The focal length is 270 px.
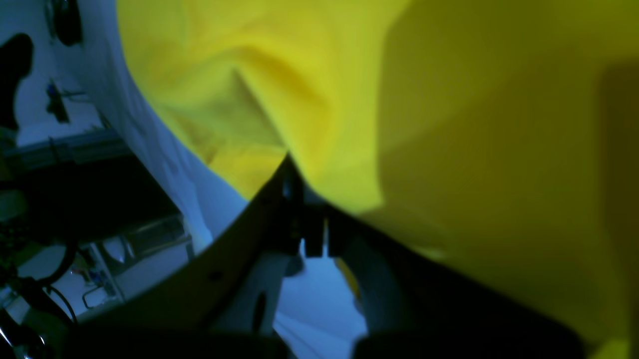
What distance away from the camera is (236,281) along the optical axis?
2.24 inches

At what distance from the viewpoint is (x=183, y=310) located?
0.050 meters

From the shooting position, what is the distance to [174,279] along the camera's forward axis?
0.057 meters

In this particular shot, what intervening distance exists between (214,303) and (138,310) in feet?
0.044

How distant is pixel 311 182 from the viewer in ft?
0.306

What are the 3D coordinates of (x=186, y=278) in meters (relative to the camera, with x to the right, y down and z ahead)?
(-0.028, 0.021, 0.057)

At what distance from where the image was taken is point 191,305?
0.167 ft

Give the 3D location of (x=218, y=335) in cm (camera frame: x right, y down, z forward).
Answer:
(-1.4, 2.2, 3.8)

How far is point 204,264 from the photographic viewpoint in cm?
6.1

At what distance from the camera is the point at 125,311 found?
1.94 inches

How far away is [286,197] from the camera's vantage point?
0.283ft

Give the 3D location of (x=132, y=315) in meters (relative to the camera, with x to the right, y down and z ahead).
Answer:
(-0.034, 0.024, 0.048)

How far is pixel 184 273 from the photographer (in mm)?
59
